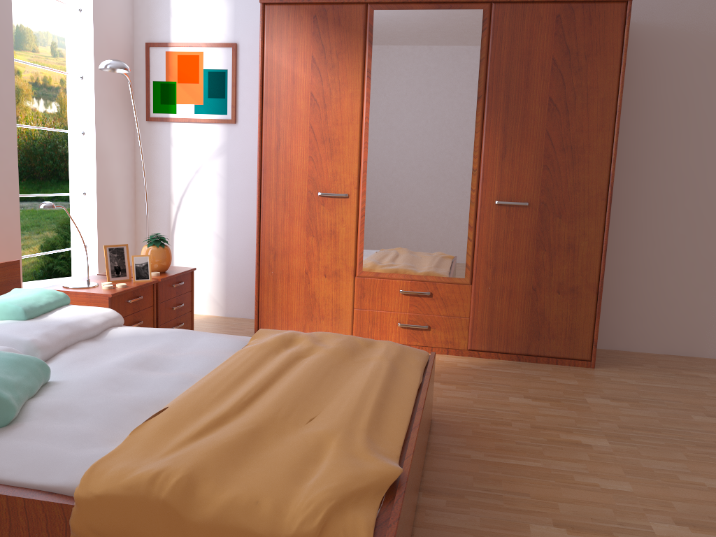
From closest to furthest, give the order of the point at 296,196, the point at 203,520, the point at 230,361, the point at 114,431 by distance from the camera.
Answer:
the point at 203,520 → the point at 114,431 → the point at 230,361 → the point at 296,196

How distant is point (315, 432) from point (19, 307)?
1.48m

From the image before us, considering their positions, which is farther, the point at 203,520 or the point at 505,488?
the point at 505,488

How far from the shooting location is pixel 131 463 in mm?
1451

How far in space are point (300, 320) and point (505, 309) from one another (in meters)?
1.22

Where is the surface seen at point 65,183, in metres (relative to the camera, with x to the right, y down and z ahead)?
(-2.68, -0.78, 5.68)

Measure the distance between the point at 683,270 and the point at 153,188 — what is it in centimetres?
350

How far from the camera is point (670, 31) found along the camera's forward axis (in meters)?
3.61

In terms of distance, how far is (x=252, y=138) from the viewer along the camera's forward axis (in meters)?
4.15

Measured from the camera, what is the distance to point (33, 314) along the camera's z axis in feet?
8.18

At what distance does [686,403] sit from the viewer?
299 centimetres

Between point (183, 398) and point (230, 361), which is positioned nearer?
point (183, 398)

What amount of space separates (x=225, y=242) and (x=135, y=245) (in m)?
0.68

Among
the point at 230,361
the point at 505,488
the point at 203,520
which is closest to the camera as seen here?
the point at 203,520

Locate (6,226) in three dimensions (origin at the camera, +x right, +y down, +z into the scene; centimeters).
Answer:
(-180, -21, 317)

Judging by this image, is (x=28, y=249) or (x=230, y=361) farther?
(x=28, y=249)

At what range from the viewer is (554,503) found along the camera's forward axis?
6.59 feet

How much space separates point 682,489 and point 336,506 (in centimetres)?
145

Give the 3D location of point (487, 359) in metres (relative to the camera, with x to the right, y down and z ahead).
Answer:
(0.75, 0.53, 3.60)

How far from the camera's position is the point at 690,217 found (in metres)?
3.73

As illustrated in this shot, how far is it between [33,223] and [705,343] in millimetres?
5354

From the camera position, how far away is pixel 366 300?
3696 millimetres

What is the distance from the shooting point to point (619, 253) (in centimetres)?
383
